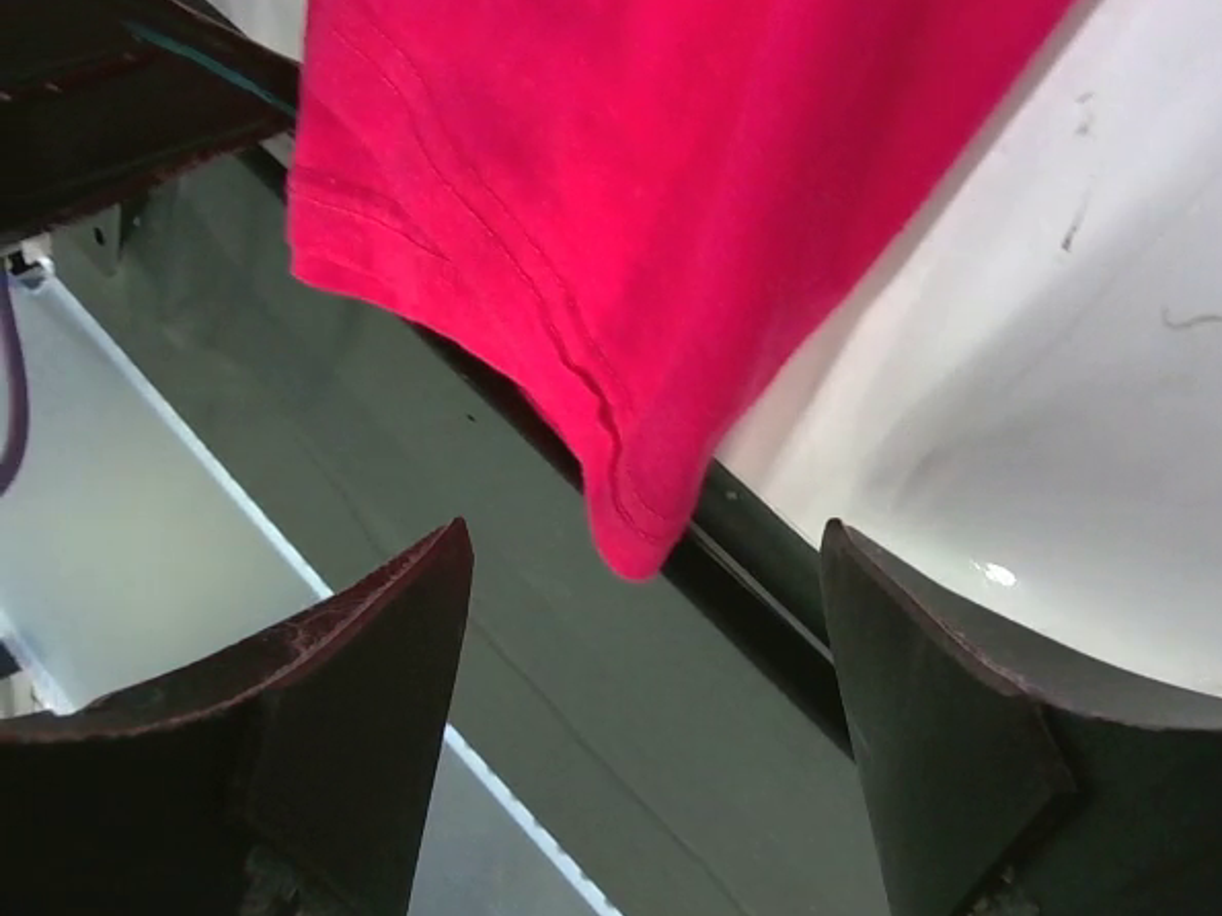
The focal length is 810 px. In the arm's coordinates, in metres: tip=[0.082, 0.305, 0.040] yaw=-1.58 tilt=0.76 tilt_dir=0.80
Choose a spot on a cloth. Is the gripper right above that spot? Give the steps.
Cloth: at (613, 163)
Where the gripper would land: (685, 514)
Offset right in the picture ≈ -0.023 m
Offset up in the picture ≈ 0.066 m
Picture right, in the arm's axes = (cos(yaw), sin(yaw)) = (cos(-1.58), sin(-1.58)) = (-0.009, -1.000)
Picture up, in the arm's axes = (-sin(yaw), cos(yaw)) = (1.000, -0.009)
Move = offset right × picture right + offset up × picture up = -0.023 × (-0.009, -1.000) + 0.066 × (1.000, -0.009) = (0.066, 0.022) m
Target = tip + move = (0.082, 0.305) + (0.066, 0.022) = (0.148, 0.327) m
Length of the move = √(0.066² + 0.022²) = 0.070 m
Lined up (within 0.02 m)? 0.070 ≥ 0.02, so no
